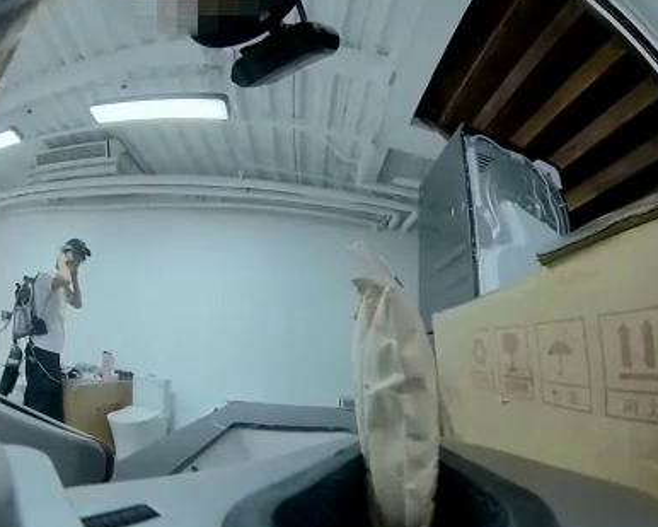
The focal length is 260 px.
Camera-to-spot at (244, 120) range? I need it in feet. -> Maybe 7 ft.
Tell me if the spot at (290, 135) is beyond 20 ft from the camera. -> nope
Straight-line distance, the spot at (181, 225) to the spot at (229, 355)? I need it in feet. -> About 5 ft.
